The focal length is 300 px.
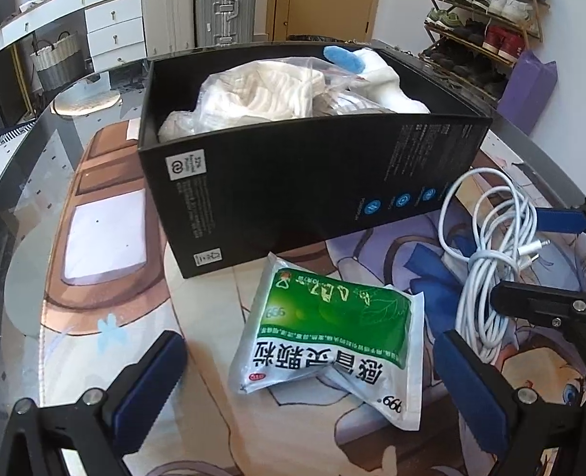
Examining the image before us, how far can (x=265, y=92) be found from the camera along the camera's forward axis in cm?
11.7

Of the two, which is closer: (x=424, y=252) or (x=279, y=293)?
(x=279, y=293)

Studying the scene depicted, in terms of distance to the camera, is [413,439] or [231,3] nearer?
[413,439]

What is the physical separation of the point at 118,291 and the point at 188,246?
51 millimetres

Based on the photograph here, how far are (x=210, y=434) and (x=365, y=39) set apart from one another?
2.86 metres

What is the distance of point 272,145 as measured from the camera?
101mm

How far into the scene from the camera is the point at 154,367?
0.08 meters

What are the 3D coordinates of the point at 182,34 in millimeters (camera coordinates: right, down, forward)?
(-663, -1188, 1338)

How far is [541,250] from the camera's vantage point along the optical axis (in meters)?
0.17

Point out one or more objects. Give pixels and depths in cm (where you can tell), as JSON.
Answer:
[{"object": "black box", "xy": [313, 176], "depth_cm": 12.1}, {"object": "white plush toy", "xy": [384, 82], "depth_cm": 17.7}, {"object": "shoe rack", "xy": [481, 9]}, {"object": "coiled white cable", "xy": [490, 259]}]

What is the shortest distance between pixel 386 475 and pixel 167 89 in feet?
0.79

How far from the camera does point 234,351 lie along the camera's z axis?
0.12m

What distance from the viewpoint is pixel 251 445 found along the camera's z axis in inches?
3.64

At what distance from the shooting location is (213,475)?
8.2 centimetres

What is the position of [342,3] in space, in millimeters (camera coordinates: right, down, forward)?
(372, -1944, 1836)

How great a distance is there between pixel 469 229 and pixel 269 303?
5.67 inches

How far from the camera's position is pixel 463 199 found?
19.6cm

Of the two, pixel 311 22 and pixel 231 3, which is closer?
pixel 231 3
